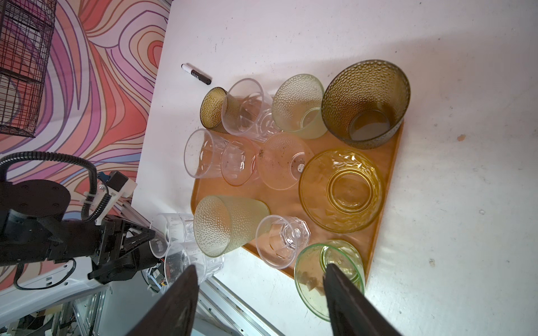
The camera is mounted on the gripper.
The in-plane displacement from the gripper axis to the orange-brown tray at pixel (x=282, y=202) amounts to 5 cm to the right and 11 cm down.
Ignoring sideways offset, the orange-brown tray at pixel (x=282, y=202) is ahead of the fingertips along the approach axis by 21 cm.
